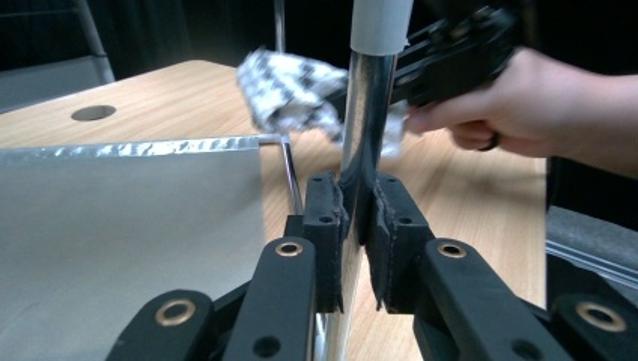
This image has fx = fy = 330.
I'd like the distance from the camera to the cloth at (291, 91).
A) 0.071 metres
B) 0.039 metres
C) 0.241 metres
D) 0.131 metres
C) 0.241 metres
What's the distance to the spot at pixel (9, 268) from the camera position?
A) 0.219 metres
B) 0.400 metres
A) 0.219 metres
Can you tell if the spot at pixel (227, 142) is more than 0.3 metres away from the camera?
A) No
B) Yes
B) Yes
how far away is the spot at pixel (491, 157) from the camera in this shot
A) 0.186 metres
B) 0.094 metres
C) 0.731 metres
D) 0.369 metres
D) 0.369 metres
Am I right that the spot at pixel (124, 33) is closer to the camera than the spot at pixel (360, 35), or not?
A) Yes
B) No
B) No
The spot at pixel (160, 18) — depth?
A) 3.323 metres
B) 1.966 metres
B) 1.966 metres
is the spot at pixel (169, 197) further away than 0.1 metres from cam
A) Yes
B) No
A) Yes
